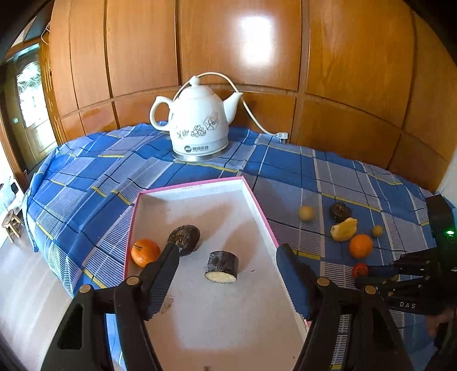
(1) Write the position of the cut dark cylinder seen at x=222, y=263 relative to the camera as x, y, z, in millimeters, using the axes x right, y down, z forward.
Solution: (-4, 69, 180)
